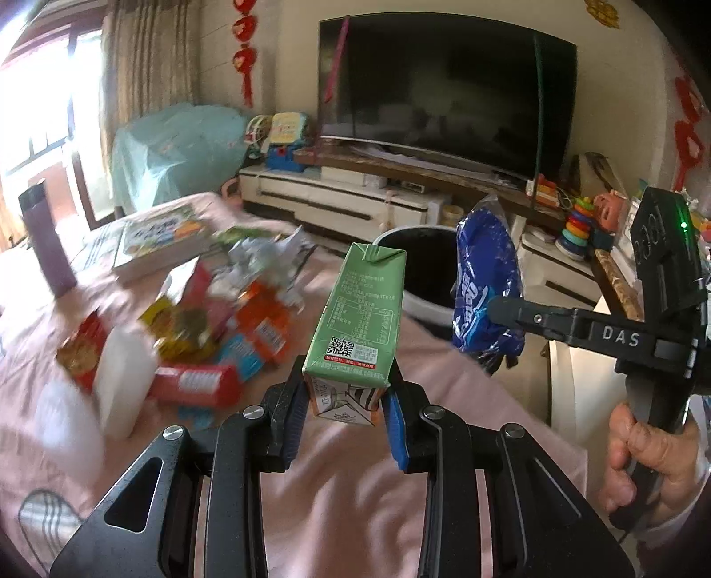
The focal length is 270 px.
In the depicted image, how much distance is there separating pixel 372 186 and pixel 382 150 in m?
0.222

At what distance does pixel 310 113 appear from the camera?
140.4 centimetres

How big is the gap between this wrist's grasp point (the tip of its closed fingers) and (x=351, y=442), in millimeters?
77

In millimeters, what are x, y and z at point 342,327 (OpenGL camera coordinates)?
(0, -14, -111)

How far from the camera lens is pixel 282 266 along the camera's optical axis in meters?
0.263

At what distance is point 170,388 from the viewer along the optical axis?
0.163 metres

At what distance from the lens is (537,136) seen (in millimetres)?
766

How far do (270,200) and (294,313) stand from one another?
135.8cm

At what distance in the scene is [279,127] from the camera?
51.87 inches

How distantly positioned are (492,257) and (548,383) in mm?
831

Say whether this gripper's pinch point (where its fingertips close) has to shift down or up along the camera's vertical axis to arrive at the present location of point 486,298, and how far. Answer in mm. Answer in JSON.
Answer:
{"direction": "up", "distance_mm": 30}

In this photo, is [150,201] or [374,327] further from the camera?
[150,201]

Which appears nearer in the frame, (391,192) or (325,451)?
(325,451)

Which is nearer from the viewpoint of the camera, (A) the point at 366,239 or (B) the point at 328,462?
(B) the point at 328,462

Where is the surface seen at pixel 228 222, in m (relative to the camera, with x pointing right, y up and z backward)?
(-0.198, 0.122, -0.441)

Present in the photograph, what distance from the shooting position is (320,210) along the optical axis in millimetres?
1305

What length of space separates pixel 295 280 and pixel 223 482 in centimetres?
27.1

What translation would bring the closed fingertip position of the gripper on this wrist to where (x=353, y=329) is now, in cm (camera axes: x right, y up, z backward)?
(0.5, 2.0, 2.0)

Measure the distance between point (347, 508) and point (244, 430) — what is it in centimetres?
11.9

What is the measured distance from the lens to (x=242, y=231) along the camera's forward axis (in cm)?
35.7

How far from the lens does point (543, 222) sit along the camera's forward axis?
79.7 cm

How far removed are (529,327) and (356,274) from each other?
0.345 ft

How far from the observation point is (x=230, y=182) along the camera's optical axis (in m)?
1.502

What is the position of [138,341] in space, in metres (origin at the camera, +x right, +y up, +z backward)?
(-0.156, -0.037, -0.165)

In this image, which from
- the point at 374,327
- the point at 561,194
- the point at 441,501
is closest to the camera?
the point at 441,501

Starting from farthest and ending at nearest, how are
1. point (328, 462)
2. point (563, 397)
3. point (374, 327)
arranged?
1. point (563, 397)
2. point (328, 462)
3. point (374, 327)

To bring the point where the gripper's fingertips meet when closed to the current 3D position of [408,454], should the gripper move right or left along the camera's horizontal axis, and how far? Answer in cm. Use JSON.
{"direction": "right", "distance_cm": 1.8}
